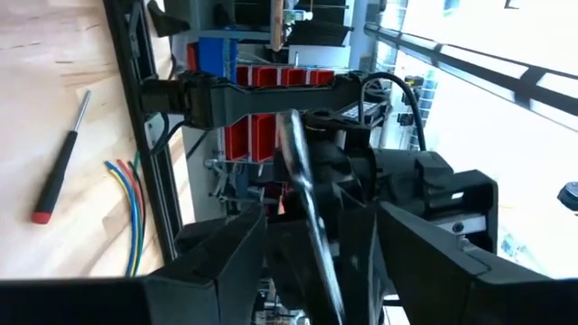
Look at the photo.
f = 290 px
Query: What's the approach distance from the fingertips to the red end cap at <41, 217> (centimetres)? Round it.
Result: 16cm from the fingertips.
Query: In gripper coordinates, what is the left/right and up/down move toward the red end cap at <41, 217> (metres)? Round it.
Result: In the gripper's frame, pointing the fingers straight at the red end cap at <41, 217> calls for a shift of 0.27m to the left and 0.10m down.
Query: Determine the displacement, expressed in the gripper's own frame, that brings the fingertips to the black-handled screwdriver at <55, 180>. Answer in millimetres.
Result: It's 268mm to the left, 72mm down and 193mm forward.
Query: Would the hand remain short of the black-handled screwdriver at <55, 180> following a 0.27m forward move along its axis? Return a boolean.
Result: false
